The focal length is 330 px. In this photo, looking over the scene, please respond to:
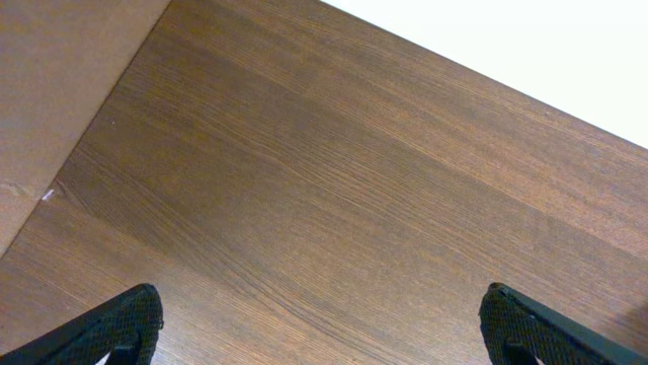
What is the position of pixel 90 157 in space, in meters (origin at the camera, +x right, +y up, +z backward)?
(-0.324, 0.036, -0.450)

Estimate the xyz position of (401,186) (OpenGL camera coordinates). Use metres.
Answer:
(0.103, -0.003, -0.445)

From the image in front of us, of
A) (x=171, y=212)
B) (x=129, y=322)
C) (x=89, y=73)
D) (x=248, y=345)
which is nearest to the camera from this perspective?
(x=129, y=322)

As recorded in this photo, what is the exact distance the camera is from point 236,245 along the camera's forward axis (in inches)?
16.89

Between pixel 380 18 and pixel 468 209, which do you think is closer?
pixel 468 209

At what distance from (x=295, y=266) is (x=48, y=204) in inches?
13.54

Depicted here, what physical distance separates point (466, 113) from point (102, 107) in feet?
1.693

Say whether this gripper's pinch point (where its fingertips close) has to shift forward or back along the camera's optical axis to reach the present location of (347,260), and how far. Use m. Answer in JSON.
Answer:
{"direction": "forward", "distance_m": 0.332}

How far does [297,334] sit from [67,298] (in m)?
0.298

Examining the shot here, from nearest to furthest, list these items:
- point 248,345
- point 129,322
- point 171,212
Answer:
point 129,322, point 248,345, point 171,212

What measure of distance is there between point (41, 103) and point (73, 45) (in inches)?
3.84

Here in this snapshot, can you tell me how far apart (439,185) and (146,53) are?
46.1 centimetres

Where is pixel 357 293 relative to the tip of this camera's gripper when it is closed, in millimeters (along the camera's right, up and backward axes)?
(43, -107, -324)

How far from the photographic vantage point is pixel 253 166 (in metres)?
0.448

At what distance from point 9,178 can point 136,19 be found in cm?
28.3

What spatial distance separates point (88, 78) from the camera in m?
0.469

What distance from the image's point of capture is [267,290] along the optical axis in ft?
1.377

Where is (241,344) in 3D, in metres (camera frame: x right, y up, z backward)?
(-0.105, -0.200, -0.408)

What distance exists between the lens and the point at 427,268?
0.426m

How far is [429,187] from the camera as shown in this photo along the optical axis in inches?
17.53

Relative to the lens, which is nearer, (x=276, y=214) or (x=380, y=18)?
(x=276, y=214)

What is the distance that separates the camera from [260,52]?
47.9 cm

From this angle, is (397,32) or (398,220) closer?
(398,220)

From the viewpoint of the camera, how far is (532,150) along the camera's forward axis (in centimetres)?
45.6

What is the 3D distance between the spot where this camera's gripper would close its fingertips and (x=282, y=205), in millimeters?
348

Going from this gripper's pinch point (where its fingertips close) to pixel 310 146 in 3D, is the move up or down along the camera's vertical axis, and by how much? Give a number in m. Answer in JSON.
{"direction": "up", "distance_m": 0.085}

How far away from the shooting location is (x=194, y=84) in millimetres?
469
